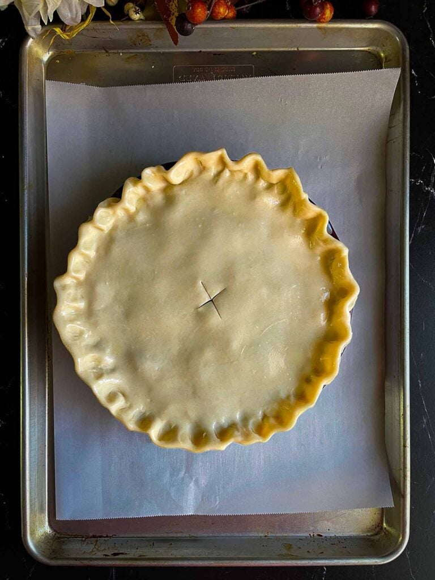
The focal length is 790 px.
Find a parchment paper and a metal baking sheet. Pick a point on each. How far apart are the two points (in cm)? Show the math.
Parchment paper: pixel (356, 212), depth: about 67.9 cm
Metal baking sheet: pixel (37, 410), depth: about 69.1 cm
Gap in the image plane: about 32.5 cm
Depth gap = 69.1 - 67.9 = 1.2 cm
Straight-line distance = sqrt(gap in the image plane^2 + depth gap^2) = sqrt(32.5^2 + 1.2^2) = 32.5 cm
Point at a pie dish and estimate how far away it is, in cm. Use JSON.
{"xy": [207, 302], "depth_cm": 62.3}
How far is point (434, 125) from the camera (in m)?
0.69
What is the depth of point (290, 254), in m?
0.62
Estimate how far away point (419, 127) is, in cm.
69.3
